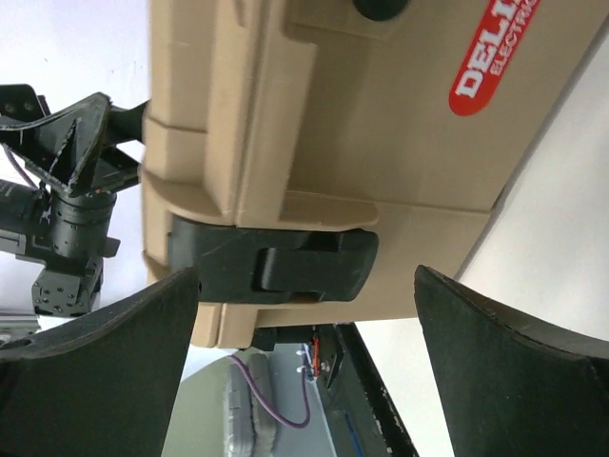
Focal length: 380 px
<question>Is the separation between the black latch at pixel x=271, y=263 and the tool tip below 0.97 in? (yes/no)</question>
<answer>No.</answer>
